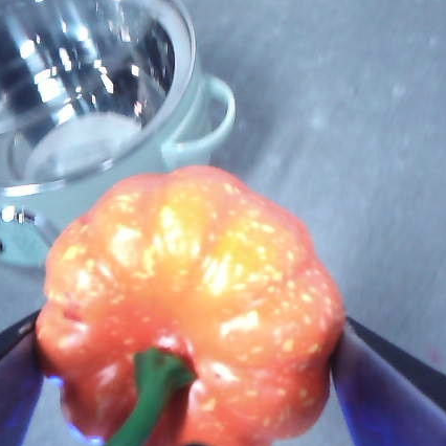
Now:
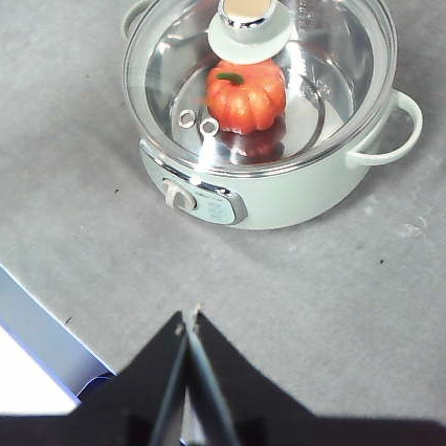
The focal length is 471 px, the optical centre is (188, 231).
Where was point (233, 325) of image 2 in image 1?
hidden
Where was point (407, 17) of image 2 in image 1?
[223, 32]
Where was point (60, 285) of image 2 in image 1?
out of view
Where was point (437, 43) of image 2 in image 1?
[254, 51]
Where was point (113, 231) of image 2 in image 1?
out of view
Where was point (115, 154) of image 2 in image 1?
out of view
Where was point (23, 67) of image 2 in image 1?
out of view
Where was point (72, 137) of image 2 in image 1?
out of view
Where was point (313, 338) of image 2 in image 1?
hidden
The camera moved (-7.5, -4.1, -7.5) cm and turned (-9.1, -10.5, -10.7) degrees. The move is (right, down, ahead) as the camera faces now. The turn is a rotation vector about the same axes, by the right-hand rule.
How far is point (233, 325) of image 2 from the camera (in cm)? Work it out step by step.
In image 1: hidden, so can't triangulate
Estimated depth ≈ 47.6 cm
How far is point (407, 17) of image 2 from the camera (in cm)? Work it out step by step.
In image 1: (223, 32)
Lens distortion: small
Without the rotation = (223, 32) rotated by (9.1, 10.5, 10.7) degrees = (368, -53)
Disparity in y = -53 − 17 = -70 px
Pixels from centre = -53 − 231 = -284 px
Depth = (focal length × move down − pixels from centre × move ahead) / disparity = (471 × (-4.1) − (-284) × (-7.5)) / (-70) = (-1931.1 − 2130) / (-70) = -4061.1 / (-70) = 58.0 cm
